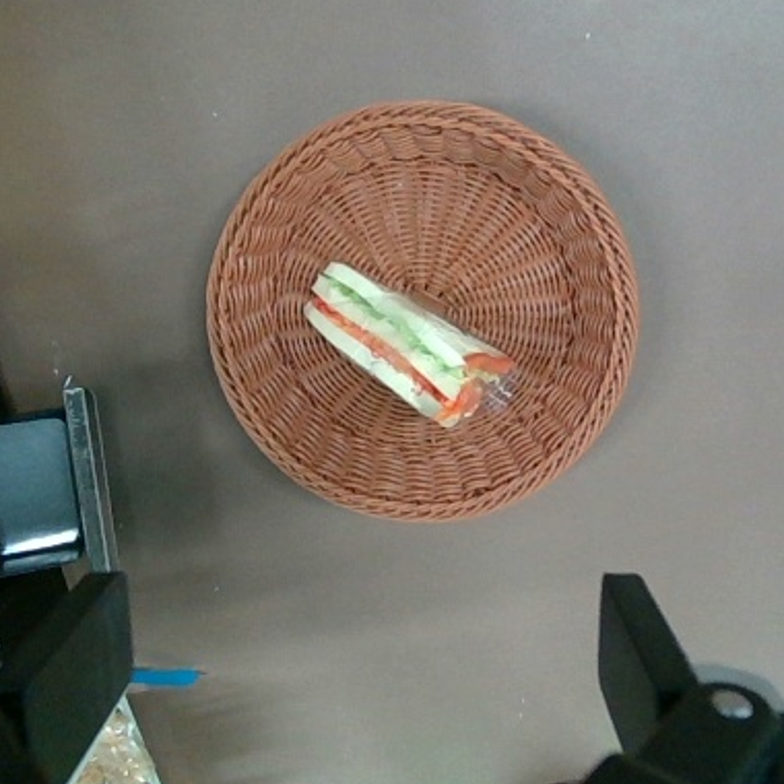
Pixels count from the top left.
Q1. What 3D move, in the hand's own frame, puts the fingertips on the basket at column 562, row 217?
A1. 10.4 cm right, 6.4 cm up, 39.8 cm forward

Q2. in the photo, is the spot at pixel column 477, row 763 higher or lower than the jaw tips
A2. lower

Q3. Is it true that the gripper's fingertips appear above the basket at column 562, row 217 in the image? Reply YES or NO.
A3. NO

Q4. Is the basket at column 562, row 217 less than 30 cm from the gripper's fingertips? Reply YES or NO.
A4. NO

